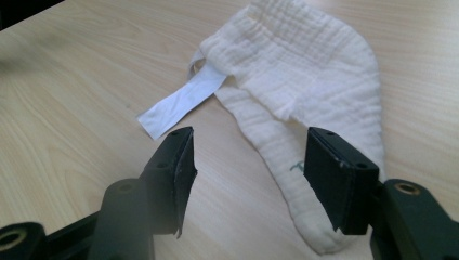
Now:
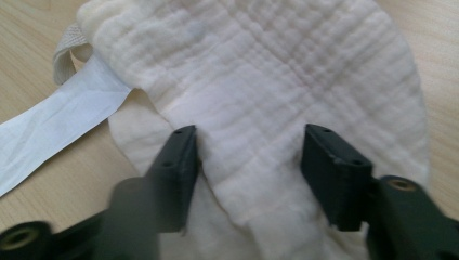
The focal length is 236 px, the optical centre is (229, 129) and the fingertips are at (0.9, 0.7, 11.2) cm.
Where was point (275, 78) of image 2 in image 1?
[298, 66]
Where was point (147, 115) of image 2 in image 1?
[234, 89]
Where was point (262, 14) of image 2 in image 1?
[288, 36]
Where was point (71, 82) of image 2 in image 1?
[194, 78]
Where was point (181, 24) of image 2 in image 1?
[247, 46]
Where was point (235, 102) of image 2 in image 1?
[278, 79]
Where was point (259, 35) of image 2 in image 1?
[287, 46]
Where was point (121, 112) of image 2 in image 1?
[221, 88]
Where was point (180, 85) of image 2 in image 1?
[248, 74]
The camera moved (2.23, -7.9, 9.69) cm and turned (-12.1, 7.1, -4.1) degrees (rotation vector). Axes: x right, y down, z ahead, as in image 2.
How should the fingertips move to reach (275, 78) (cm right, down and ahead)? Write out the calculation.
In image 1: (298, 66)
Lens distortion: small
With the camera's turn undone = (298, 66) rotated by (12.1, -7.1, 4.1) degrees = (278, 16)
Shift in y = 16 - 78 = -62 px
Pixels from centre = 16 - 129 = -113 px
Depth = (focal length * move down - pixels from centre * move ahead) / shift = (236 * (-7.9) - (-113) * 9.69) / (-62) = (-1864.4 - (-1094.97)) / (-62) = -769.43 / (-62) = 12.4 cm
Right of the camera = (x - centre x) * depth / focal length = (275 - 229) * 12.4 / 236 = 2.4 cm
Down from the camera = (y - centre y) * depth / focal length = (78 - 129) * 12.4 / 236 = -2.7 cm
Offset = (right, down, depth) - fingertips = (2.4, -2.7, 12.4) - (0.9, 0.7, 11.2) = (1.5, -3.4, 1.2) cm
Would the fingertips close on that exact spot? no
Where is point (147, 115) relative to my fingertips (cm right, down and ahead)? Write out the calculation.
In image 1: (234, 89)
Lens distortion: small
With the camera's turn undone = (234, 89) rotated by (12.1, -7.1, 4.1) degrees = (209, 34)
Shift in y = 34 - 115 = -81 px
Pixels from centre = 34 - 129 = -95 px
Depth = (focal length * move down - pixels from centre * move ahead) / shift = (236 * (-7.9) - (-95) * 9.69) / (-81) = (-1864.4 - (-920.55)) / (-81) = -943.85 / (-81) = 11.7 cm
Right of the camera = (x - centre x) * depth / focal length = (147 - 229) * 11.7 / 236 = -4.1 cm
Down from the camera = (y - centre y) * depth / focal length = (115 - 129) * 11.7 / 236 = -0.7 cm
Offset = (right, down, depth) - fingertips = (-4.1, -0.7, 11.7) - (0.9, 0.7, 11.2) = (-5.0, -1.4, 0.5) cm
Would the fingertips close on that exact spot? maybe
